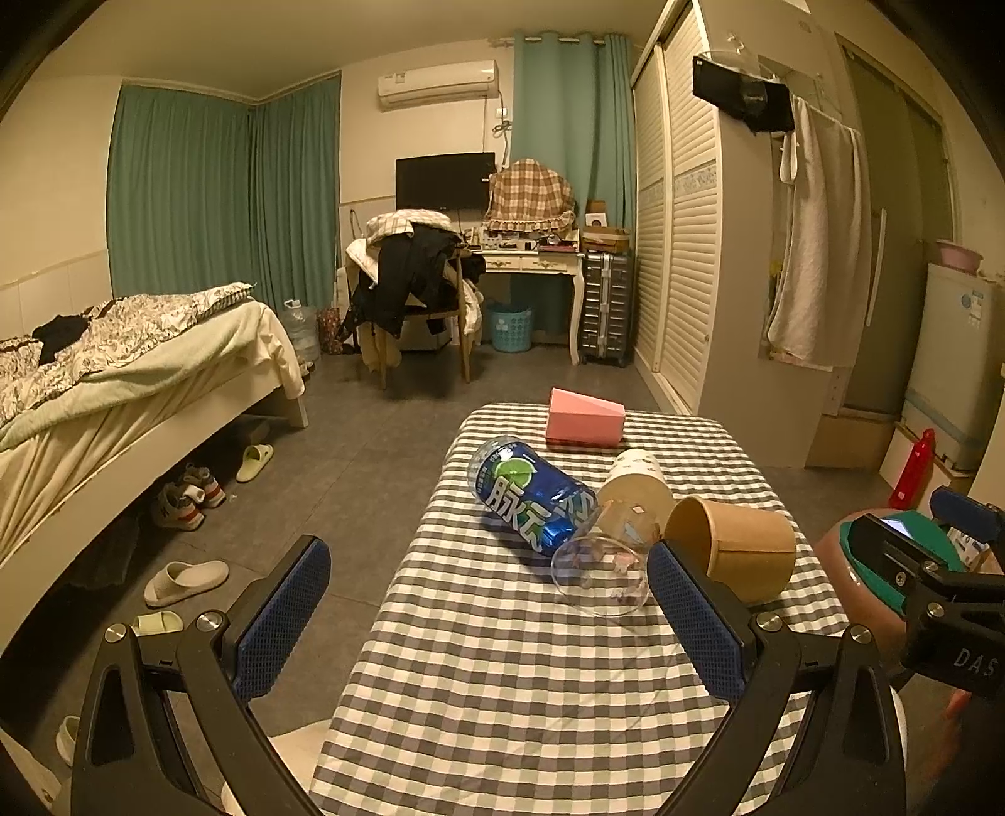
1. Is it the pink box or the blue can-shaped cup at (531, 493) that's closer to the camera?
the blue can-shaped cup
2. With the gripper opened to 10 cm, will the pink box fit between the fingers? Write 1 for yes and 0 for no.
1
3. Please report the distance between the lens and the brown paper cup at (732, 547). I need it in centimeters.
20.2 cm
4. Along the viewing direction, how far away is the checkered table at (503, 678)? I need it in centimeters.
20.5 cm
5. what is distance between the checkered table and the white printed cup at (635, 484)
I need it in centimeters.
17.9 cm
